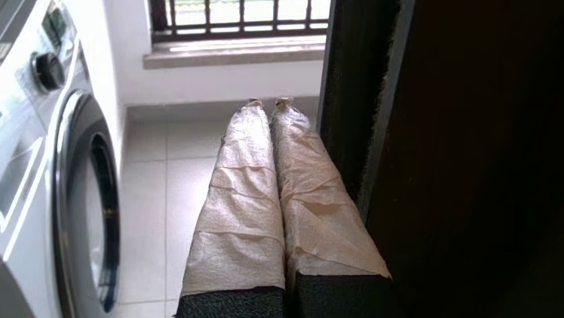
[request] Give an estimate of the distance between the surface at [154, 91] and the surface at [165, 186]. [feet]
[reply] about 1.2 feet
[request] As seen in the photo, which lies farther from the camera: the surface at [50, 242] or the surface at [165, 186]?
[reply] the surface at [165, 186]
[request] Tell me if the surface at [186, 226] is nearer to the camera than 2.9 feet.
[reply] no
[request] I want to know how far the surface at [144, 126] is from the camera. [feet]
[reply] about 6.0 feet
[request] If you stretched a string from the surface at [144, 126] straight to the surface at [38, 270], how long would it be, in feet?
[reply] about 4.1 feet
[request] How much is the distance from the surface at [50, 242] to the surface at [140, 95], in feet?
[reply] about 3.7 feet
